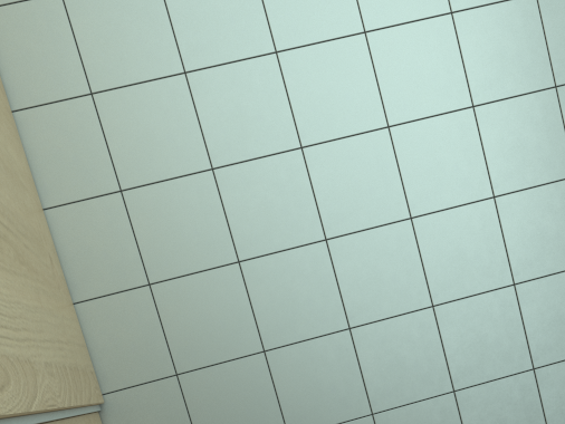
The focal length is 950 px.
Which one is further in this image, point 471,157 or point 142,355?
point 471,157

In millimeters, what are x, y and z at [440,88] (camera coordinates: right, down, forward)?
(571, -423, 3688)

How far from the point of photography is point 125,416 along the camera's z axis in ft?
11.1

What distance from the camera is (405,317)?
3.54 meters

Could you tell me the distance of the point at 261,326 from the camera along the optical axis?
3.49m

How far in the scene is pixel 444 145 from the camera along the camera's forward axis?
3.66 m

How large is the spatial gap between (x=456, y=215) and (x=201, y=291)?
0.97 m

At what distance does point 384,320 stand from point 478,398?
0.46 m

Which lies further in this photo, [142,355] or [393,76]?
[393,76]

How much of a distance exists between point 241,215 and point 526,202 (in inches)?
41.3

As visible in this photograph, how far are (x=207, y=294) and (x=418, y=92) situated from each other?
1.04 m

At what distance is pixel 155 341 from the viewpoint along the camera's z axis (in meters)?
3.45

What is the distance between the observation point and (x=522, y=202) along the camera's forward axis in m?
3.65

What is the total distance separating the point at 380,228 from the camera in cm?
358

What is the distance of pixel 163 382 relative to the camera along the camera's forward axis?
3.42 meters

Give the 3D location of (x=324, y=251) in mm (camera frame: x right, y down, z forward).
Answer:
(149, 138, 3553)

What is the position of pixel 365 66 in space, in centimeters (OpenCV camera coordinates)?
(30, -49, 368)

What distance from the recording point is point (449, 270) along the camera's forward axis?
3580 mm

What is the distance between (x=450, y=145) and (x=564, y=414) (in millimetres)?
1075

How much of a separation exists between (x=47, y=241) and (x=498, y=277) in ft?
5.21
